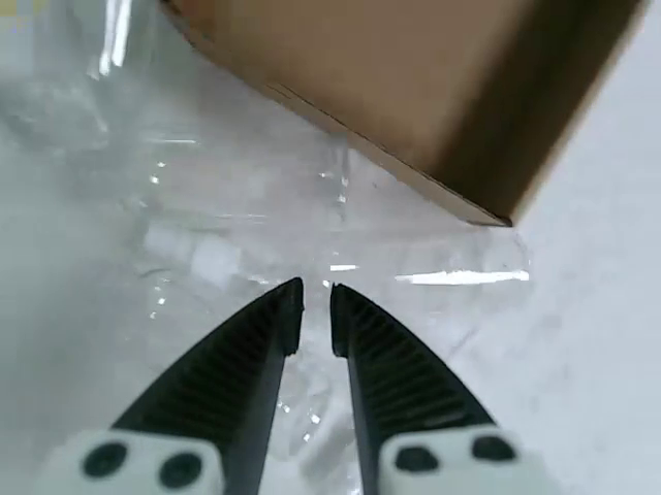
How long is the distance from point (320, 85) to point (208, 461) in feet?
0.58

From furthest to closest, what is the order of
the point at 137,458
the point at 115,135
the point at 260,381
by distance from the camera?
the point at 115,135 > the point at 260,381 > the point at 137,458

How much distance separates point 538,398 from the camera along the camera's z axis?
0.770 feet

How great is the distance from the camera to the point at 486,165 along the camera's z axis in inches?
8.53

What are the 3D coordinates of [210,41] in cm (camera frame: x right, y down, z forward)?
(-5.0, -7.9, 18.0)

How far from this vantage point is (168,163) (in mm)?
215

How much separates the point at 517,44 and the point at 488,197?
0.08 m

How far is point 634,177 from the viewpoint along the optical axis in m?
0.23

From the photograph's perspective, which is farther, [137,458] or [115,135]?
[115,135]

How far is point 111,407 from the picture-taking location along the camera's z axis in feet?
0.72

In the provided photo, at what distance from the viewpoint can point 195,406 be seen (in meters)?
0.09

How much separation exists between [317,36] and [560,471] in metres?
0.24

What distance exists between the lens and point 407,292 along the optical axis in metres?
0.23

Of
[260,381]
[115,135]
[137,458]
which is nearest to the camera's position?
[137,458]

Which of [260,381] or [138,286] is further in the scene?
[138,286]

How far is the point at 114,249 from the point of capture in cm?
21.5

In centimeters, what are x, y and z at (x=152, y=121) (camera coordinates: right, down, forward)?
(-8.5, -5.8, 21.4)

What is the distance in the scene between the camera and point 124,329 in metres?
0.22

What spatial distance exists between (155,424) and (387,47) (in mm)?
189

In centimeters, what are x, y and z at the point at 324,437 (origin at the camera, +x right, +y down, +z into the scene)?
(-0.7, 9.3, 22.8)

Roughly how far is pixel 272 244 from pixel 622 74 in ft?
0.61

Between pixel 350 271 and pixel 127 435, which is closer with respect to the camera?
pixel 127 435

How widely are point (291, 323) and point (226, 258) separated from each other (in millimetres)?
98
